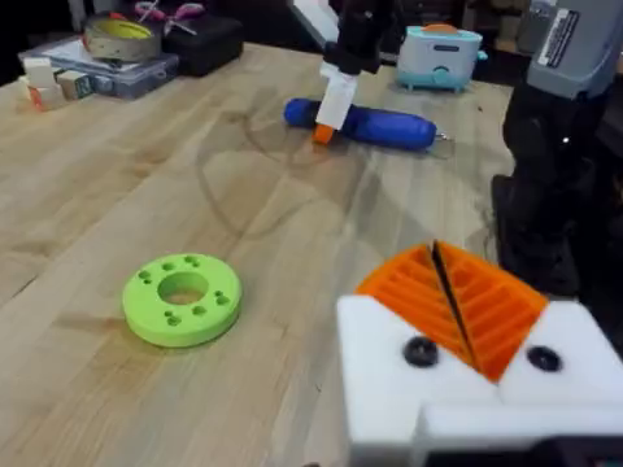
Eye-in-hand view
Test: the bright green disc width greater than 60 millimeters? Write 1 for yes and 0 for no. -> 1
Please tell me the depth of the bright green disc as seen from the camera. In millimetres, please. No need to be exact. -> 379 millimeters
